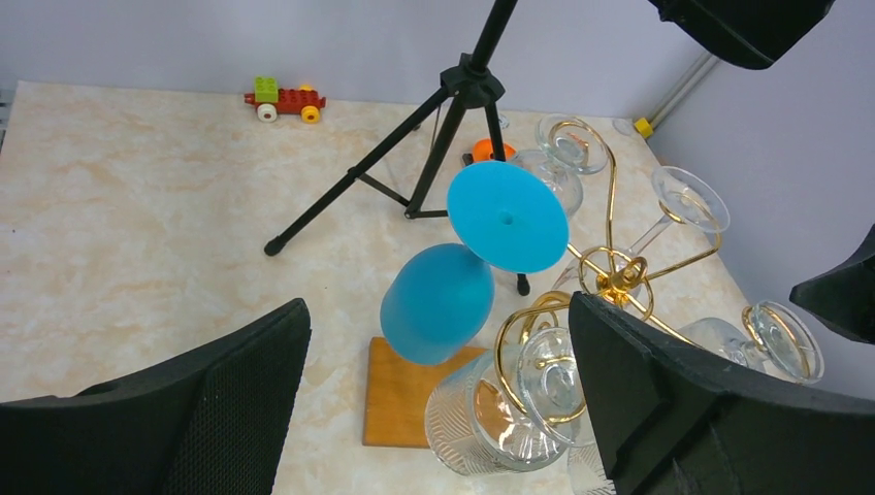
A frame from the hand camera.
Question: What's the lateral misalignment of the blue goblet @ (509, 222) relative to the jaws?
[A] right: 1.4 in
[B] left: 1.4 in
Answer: A

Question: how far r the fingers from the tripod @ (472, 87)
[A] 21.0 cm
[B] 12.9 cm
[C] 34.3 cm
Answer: C

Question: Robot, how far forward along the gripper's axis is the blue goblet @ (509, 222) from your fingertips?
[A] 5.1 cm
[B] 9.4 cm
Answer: B

